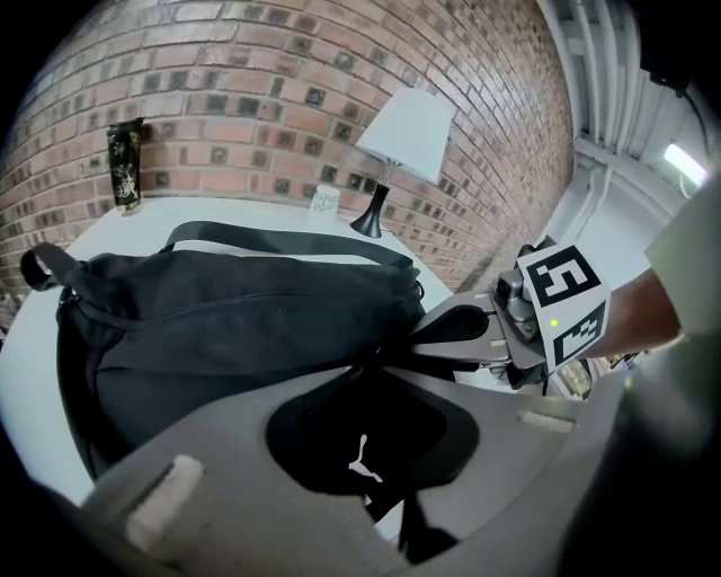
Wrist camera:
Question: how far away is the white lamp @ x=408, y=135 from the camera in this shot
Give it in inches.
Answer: 10.6 inches

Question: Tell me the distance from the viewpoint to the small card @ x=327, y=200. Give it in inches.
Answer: 13.7 inches

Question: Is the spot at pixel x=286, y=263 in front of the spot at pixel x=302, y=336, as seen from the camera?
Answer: Nope

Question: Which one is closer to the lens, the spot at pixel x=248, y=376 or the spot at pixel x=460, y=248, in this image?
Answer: The spot at pixel x=248, y=376

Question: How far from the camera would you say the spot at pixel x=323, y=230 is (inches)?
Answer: 15.1 inches

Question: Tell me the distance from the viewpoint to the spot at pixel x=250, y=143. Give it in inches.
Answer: 11.4 inches

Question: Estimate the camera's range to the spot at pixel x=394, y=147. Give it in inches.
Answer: 11.0 inches

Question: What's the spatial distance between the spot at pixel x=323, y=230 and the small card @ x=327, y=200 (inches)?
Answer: 2.8 inches

